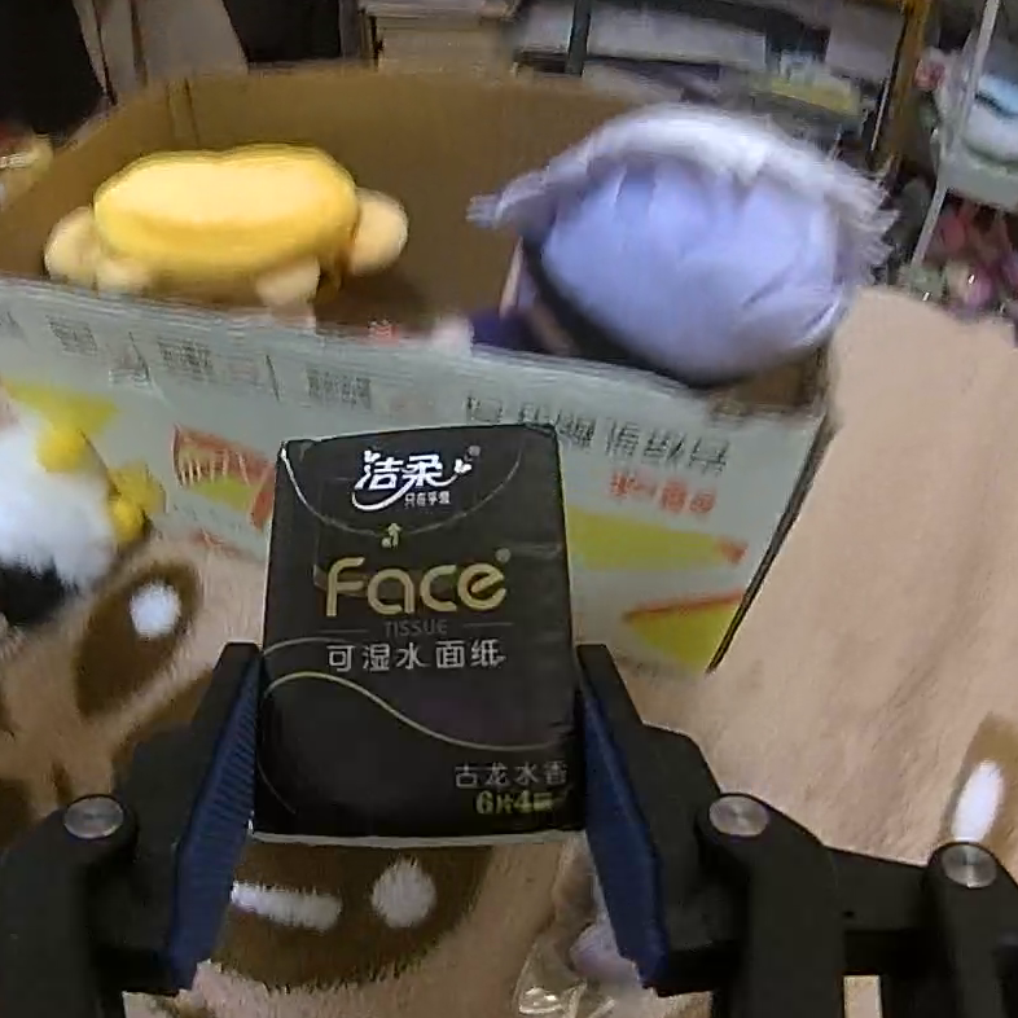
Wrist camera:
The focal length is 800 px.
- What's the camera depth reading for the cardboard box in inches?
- ~6.7 inches
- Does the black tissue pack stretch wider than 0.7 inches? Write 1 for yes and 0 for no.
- 1
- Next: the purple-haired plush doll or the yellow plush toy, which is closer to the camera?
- the purple-haired plush doll
